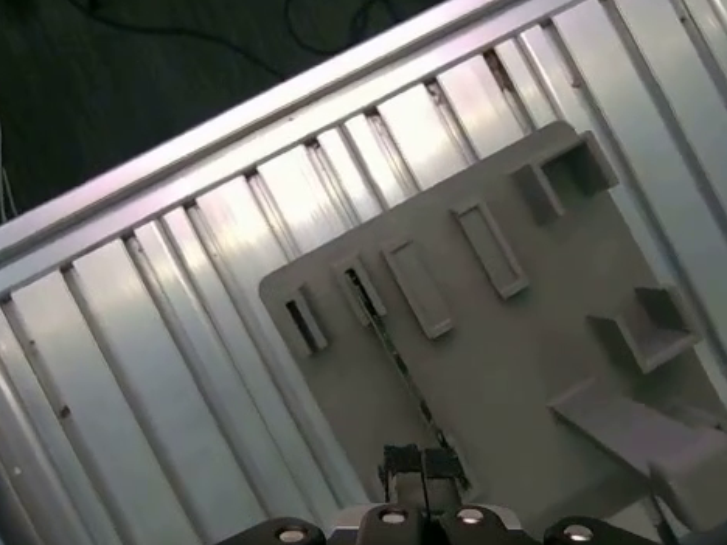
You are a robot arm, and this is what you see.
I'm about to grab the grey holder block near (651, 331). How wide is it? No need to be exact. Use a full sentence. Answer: The estimated width of the grey holder block near (651, 331) is 5 centimeters.
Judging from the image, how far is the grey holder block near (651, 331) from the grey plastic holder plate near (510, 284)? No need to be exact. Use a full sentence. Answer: The distance separating the grey holder block near (651, 331) and the grey plastic holder plate near (510, 284) is roughly 9 centimeters.
